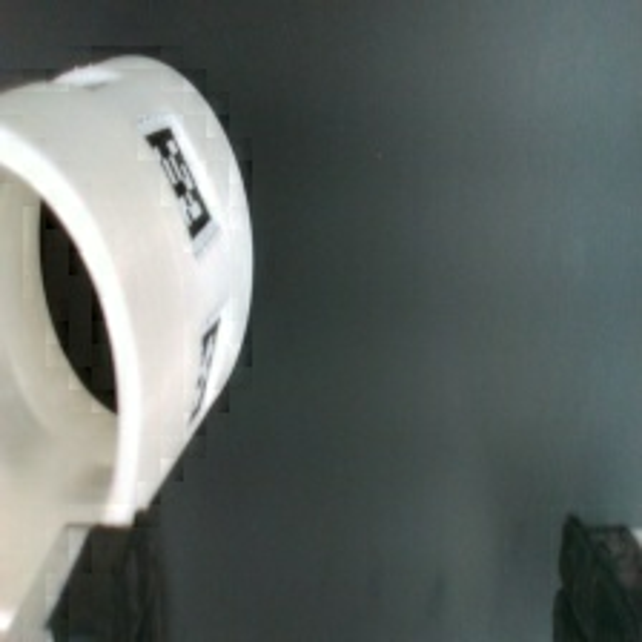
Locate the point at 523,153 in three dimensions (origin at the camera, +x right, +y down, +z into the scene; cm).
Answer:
(8.4, -3.9, 19.4)

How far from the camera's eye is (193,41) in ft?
0.59

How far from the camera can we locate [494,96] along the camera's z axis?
19.0 centimetres

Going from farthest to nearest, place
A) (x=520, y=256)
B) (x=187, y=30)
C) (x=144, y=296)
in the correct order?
(x=520, y=256), (x=187, y=30), (x=144, y=296)

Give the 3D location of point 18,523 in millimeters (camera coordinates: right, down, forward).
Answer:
(-93, 35, 137)

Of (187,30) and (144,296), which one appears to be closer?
(144,296)

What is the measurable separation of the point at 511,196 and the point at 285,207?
98mm

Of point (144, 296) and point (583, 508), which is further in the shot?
point (583, 508)

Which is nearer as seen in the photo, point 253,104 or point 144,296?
point 144,296

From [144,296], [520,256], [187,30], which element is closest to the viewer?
[144,296]

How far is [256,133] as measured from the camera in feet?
0.61

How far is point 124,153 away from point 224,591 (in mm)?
134

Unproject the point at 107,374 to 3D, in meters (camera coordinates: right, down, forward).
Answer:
(-0.091, 0.014, 0.190)

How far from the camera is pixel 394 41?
0.18 m

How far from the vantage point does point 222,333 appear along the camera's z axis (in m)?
0.15

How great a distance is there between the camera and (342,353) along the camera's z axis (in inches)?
7.84

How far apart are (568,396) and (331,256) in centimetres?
11.7

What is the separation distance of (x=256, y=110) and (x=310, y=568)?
118 millimetres

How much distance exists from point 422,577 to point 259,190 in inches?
4.99

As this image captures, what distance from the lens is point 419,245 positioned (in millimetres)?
196

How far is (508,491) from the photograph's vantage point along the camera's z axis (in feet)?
0.70

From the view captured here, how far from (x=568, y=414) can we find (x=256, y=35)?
0.17m

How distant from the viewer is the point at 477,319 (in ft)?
0.66
